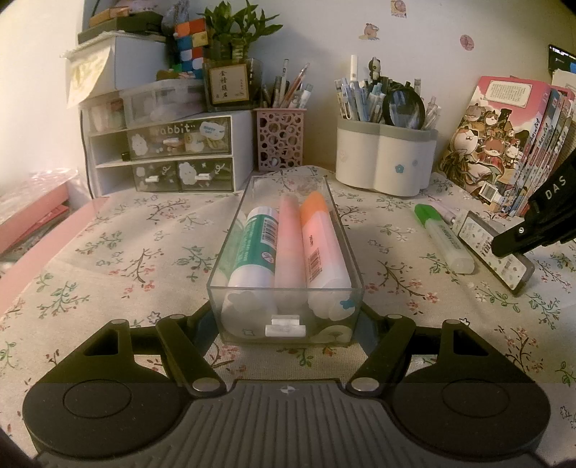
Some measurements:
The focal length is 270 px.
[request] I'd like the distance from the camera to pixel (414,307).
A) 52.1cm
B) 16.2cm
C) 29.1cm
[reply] B
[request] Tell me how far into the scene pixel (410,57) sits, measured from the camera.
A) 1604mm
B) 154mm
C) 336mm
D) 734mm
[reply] C
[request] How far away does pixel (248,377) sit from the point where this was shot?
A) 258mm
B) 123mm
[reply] B
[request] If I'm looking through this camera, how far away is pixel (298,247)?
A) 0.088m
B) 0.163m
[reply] B
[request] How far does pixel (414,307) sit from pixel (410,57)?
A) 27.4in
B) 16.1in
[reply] B
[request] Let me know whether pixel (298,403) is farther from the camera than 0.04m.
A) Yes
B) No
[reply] A
